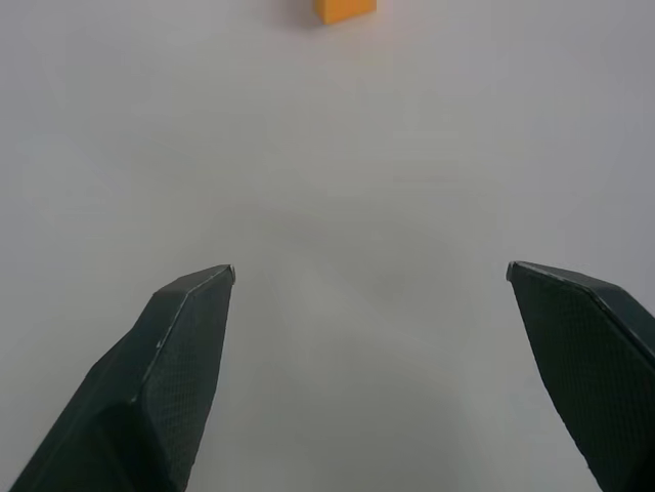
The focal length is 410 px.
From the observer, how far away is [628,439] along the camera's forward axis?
6.0 cm

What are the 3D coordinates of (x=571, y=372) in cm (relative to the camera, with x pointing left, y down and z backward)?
(-4.5, 2.3, -7.4)

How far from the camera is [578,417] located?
71 millimetres

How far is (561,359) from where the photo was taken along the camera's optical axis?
0.08 metres

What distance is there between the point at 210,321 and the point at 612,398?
0.07 metres

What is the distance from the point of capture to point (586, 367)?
0.229 feet

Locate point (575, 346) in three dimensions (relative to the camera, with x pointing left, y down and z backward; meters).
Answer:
(-0.045, 0.018, -0.073)

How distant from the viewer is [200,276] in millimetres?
89

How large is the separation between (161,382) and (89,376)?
1.1 cm

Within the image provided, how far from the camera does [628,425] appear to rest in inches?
2.38

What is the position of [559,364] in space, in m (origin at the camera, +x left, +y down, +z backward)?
(-0.045, 0.023, -0.078)

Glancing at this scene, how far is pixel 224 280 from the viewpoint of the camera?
94 millimetres

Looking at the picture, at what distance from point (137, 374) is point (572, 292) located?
7.6cm

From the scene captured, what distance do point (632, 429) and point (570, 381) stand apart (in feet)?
0.05

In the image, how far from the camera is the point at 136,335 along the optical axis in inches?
2.50

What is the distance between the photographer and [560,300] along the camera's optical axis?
78 mm

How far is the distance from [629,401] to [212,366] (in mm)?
71
